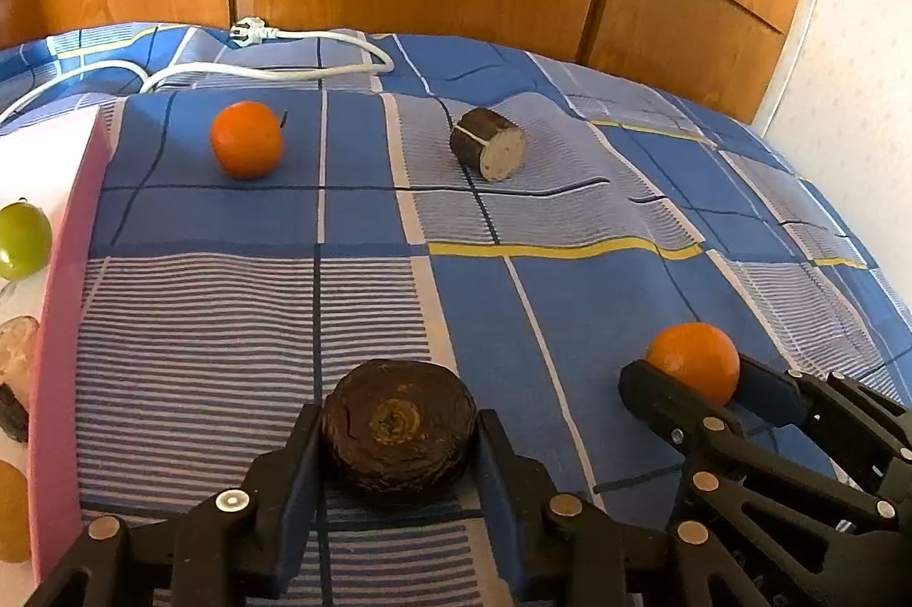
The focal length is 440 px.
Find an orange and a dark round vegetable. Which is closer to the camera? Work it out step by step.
Orange: at (695, 353), depth ≈ 12.4 cm
Dark round vegetable: at (398, 423), depth ≈ 10.4 cm
Compare the depths: 10.4 < 12.4
Closer to the camera: dark round vegetable
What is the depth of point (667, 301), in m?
0.172
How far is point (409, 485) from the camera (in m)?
0.096
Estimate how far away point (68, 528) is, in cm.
7.6
